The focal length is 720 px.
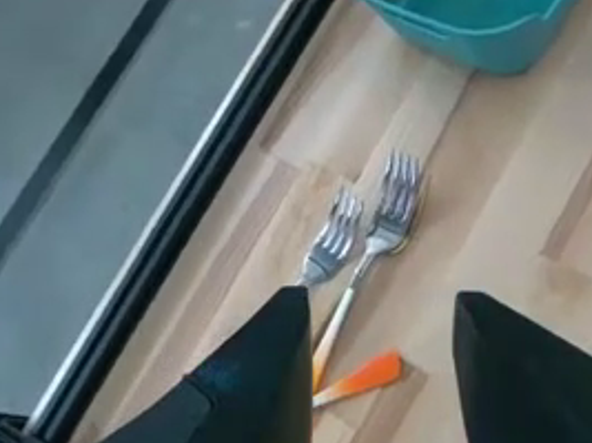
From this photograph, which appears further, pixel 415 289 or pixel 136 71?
pixel 136 71

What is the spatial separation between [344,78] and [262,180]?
0.097m

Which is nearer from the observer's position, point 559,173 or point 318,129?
point 559,173

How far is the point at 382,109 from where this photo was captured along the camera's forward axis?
50.7 cm

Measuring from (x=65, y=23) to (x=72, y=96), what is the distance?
0.264 metres

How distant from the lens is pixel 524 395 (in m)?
0.077

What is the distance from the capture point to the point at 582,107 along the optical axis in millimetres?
445

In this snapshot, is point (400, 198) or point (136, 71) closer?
point (400, 198)

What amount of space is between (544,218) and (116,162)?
1490mm

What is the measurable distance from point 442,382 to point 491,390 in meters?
0.361

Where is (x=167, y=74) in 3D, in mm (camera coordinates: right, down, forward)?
(-324, -375, 1819)

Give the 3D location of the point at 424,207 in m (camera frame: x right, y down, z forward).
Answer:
(0.085, -0.010, 0.471)

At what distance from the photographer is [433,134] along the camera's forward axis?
1.590ft

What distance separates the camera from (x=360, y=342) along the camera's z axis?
463mm

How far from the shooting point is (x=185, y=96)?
5.798 feet

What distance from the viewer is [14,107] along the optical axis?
2029mm

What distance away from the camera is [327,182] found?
0.509m
